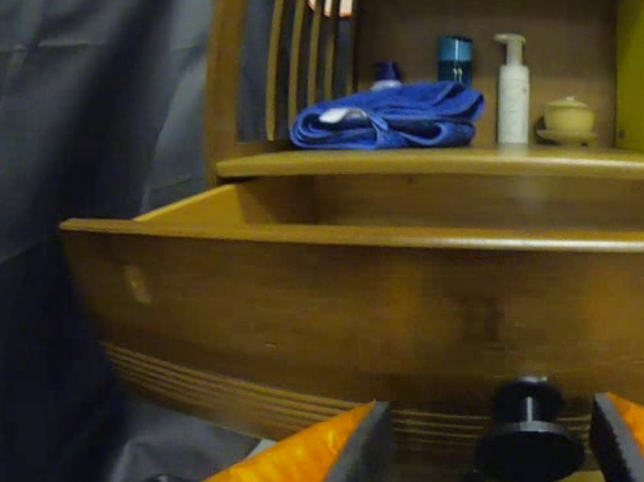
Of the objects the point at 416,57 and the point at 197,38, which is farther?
the point at 197,38

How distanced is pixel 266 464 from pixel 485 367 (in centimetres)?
9.1

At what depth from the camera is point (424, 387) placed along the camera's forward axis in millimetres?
159

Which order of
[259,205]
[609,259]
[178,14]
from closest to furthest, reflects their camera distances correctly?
[609,259], [259,205], [178,14]

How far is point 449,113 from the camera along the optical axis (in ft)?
1.336

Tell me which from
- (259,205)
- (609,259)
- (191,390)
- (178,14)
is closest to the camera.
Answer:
(609,259)

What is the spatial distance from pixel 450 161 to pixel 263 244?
185mm

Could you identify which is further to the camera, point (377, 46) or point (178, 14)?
point (178, 14)

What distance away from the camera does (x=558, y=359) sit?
0.433 ft

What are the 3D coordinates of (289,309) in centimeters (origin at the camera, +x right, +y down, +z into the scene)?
(-1.4, 3.1, 17.3)

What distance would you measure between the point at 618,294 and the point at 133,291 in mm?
231

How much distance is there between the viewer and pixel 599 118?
1.697 feet

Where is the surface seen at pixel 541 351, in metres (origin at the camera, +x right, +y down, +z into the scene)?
(0.076, 0.047, 0.134)

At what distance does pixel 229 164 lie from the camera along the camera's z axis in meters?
0.370

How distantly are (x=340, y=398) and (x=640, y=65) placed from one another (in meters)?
0.538

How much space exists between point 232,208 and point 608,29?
612 mm

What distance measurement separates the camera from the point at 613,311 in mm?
118

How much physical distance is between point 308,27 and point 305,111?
0.550 feet

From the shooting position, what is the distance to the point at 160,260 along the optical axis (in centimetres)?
19.9

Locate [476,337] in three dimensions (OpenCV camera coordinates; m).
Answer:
(0.054, 0.040, 0.142)

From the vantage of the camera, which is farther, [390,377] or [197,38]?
[197,38]

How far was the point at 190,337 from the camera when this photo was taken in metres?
0.209

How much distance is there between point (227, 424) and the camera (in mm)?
220
